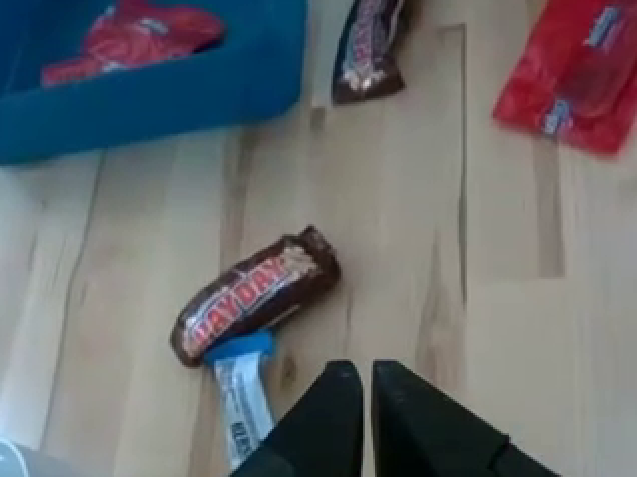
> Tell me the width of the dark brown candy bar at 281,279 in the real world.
1.3 inches.
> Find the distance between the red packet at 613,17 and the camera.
12.5 inches.
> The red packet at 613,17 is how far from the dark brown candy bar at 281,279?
8.2 inches.
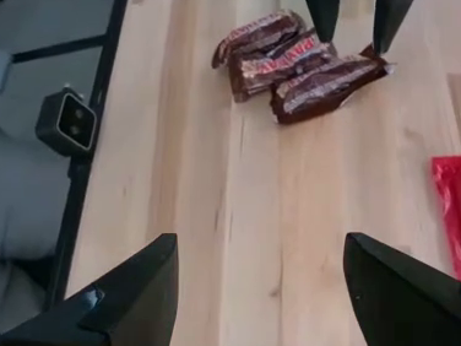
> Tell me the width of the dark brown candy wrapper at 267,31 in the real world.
1.1 inches.
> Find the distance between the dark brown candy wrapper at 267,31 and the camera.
14.0 inches.
